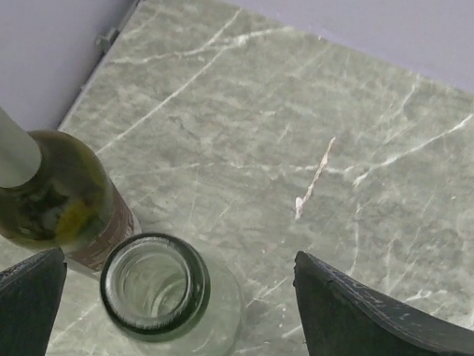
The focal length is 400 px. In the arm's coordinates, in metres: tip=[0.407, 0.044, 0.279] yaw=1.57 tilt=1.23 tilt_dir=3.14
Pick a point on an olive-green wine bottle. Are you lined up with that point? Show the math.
Olive-green wine bottle: at (45, 191)
Going straight down, the gripper lands at: (178, 260)
Offset right in the picture ≈ -0.072 m
Offset up in the picture ≈ 0.047 m
Picture right, in the arm's axes = (cos(yaw), sin(yaw)) = (cos(1.57), sin(1.57)) = (0.001, 1.000)
Picture up, in the arm's axes = (-sin(yaw), cos(yaw)) = (-1.000, 0.001)
Move = offset right × picture right + offset up × picture up = -0.072 × (0.001, 1.000) + 0.047 × (-1.000, 0.001) = (-0.047, -0.072) m
Goal = tip + move = (0.407, 0.044) + (-0.047, -0.072) = (0.360, -0.028) m
Distance to move = √((-0.047)² + (-0.072)²) = 0.086 m
Lined up (within 0.02 m)? 0.086 ≥ 0.02, so no
